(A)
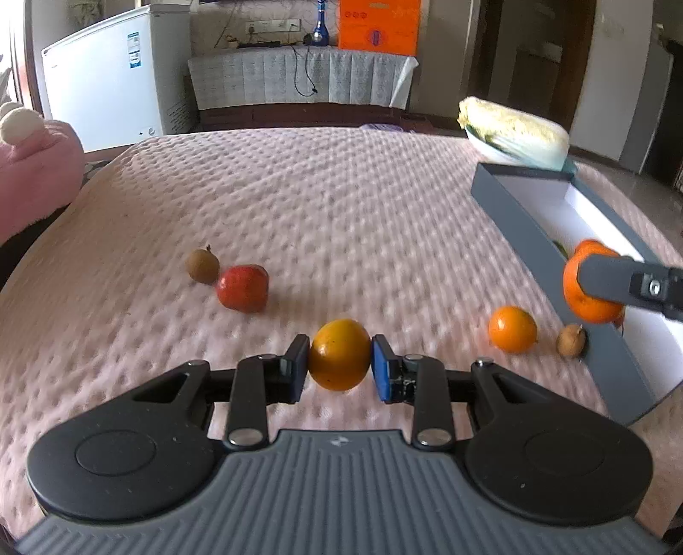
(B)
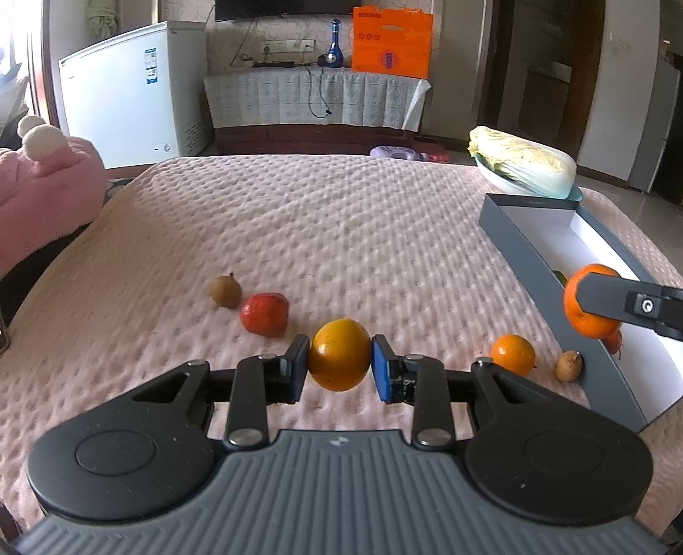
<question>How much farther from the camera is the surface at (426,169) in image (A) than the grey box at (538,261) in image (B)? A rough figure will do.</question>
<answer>14 centimeters</answer>
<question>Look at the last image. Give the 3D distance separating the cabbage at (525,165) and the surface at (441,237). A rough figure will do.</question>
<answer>24 centimeters</answer>
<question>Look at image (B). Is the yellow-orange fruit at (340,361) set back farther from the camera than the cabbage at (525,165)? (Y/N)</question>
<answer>N</answer>
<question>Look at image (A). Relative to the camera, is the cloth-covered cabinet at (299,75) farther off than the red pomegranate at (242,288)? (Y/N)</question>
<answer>Y</answer>
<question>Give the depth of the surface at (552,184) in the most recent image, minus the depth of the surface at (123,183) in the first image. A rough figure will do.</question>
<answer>6 centimeters</answer>
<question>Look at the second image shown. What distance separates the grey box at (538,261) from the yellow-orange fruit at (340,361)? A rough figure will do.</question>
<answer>22 centimeters</answer>
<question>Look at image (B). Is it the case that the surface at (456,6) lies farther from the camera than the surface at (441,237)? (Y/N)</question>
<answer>Y</answer>
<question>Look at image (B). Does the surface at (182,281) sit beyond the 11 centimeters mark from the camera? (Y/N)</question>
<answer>Y</answer>
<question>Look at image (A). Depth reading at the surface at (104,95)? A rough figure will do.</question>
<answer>117 centimeters</answer>
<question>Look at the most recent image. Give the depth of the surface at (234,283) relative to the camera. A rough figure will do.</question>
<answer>24 centimeters</answer>
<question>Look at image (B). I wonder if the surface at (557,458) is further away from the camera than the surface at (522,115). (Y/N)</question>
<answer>N</answer>
